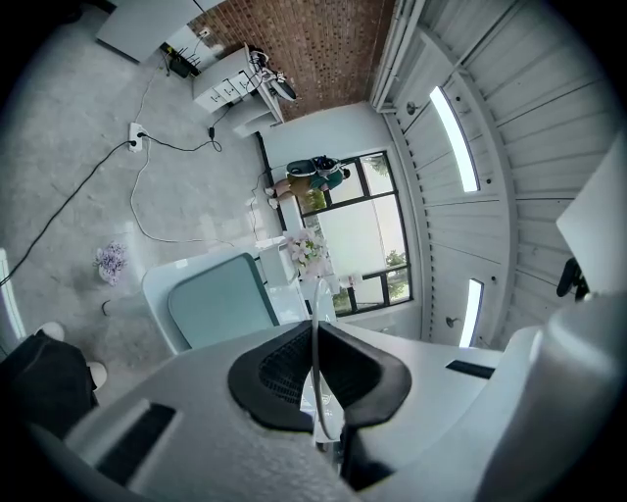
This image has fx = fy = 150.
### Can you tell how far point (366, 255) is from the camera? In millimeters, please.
~3219 millimeters

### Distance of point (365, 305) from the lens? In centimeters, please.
~342.6 centimeters

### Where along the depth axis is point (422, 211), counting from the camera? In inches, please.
~99.6 inches

